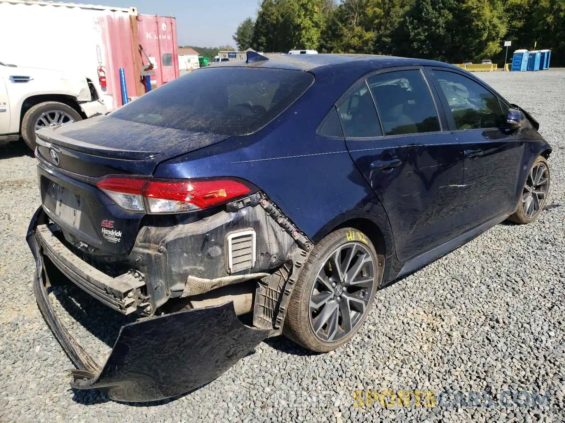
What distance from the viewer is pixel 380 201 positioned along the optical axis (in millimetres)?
2756

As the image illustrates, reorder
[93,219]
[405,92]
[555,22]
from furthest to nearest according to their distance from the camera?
[555,22] → [405,92] → [93,219]

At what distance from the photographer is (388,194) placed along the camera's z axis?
2.80 meters

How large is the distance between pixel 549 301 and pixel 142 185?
3015 mm

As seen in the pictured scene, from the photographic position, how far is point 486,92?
3.98m

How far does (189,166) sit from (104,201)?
0.47m

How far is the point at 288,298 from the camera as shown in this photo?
2.37 m

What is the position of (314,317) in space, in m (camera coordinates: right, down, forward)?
(0.19, 0.64, 2.69)

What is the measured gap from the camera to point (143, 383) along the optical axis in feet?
6.68

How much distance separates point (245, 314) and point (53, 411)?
110 centimetres

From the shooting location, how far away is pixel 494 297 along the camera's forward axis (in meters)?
3.39

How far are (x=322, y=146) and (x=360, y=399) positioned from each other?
1393 millimetres

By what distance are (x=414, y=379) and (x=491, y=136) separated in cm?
221

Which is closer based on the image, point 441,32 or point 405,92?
point 405,92

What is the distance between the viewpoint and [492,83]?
23297 mm

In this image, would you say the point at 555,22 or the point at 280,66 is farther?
the point at 555,22

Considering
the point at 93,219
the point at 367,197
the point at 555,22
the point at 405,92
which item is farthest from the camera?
the point at 555,22

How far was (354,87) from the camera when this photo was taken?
2785 mm

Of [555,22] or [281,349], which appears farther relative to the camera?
[555,22]

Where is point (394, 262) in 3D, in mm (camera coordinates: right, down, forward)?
(766, 351, 3059)

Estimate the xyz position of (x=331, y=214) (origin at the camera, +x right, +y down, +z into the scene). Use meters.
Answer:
(0.27, 0.01, 2.46)

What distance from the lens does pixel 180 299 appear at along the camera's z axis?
7.06ft

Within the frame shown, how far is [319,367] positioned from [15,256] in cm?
297
